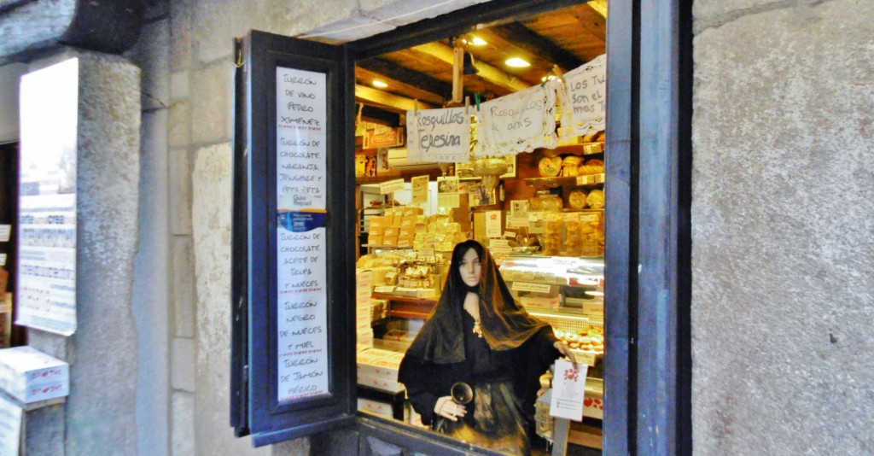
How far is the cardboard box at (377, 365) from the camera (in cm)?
320.3
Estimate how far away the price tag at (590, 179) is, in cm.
548.8
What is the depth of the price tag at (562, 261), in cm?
399.0
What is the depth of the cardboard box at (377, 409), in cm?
306.1
